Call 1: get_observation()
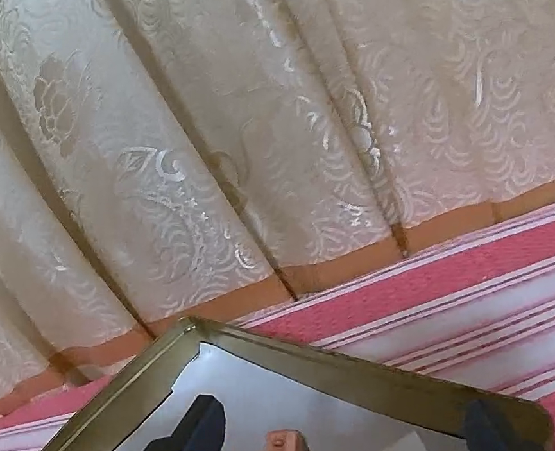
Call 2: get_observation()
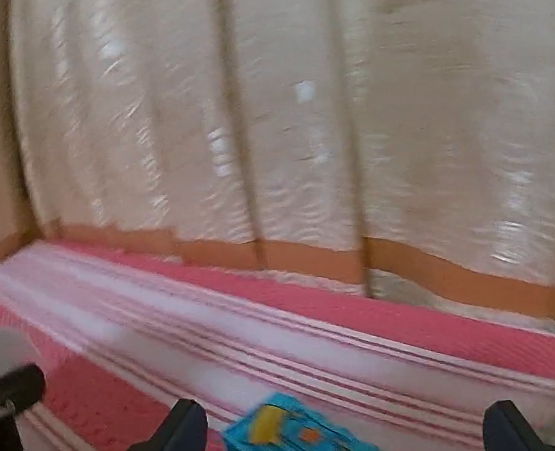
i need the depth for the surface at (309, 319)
Approximately 286 millimetres.

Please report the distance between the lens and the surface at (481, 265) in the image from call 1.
Approximately 291 millimetres.

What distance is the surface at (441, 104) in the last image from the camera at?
Approximately 241 millimetres.

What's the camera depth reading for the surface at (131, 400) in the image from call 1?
Approximately 286 millimetres.

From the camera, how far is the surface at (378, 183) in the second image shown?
Approximately 302 millimetres.

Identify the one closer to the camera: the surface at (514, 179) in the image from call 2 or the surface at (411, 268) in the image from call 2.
The surface at (514, 179) in the image from call 2.

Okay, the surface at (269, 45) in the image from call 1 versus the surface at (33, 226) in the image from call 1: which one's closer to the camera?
The surface at (269, 45) in the image from call 1.

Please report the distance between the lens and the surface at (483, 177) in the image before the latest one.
Approximately 319 millimetres.

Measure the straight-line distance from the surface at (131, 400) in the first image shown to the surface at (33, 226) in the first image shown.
Approximately 192 millimetres.

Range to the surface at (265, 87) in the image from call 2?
Approximately 267 millimetres.

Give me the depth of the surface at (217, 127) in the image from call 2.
Approximately 311 millimetres.

